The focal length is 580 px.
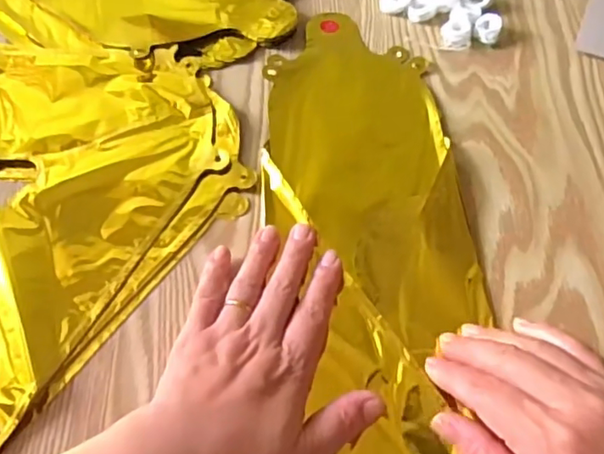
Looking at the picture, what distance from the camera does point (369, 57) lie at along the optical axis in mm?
441

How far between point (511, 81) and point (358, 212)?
16.6cm

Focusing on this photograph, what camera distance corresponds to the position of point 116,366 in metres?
0.340

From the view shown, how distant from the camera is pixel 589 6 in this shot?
0.461 metres

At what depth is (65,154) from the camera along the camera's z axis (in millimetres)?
396

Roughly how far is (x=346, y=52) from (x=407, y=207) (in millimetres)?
142

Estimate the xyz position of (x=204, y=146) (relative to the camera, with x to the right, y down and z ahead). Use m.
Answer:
(-0.069, -0.056, 0.398)

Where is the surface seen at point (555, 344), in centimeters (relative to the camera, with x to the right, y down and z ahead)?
(12.9, 5.9, 31.3)

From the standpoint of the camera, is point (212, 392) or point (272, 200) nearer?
point (212, 392)

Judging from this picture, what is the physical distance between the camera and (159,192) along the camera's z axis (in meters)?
0.381

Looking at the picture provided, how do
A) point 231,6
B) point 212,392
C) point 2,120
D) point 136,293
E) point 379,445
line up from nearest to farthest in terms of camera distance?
point 212,392 → point 379,445 → point 136,293 → point 2,120 → point 231,6

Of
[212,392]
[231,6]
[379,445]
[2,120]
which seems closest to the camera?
[212,392]

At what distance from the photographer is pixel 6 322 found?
13.54 inches

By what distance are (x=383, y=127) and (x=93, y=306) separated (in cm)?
22.8

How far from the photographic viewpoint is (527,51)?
44.9cm

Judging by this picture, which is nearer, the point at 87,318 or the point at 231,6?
the point at 87,318

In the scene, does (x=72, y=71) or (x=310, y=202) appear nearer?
(x=310, y=202)

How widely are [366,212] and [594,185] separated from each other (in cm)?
15.6

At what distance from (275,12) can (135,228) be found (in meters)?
0.208

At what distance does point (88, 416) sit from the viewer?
0.329m

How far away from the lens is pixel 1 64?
0.427 m

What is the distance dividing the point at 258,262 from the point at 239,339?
50 mm

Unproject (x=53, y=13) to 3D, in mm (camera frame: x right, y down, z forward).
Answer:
(-208, -179, 459)
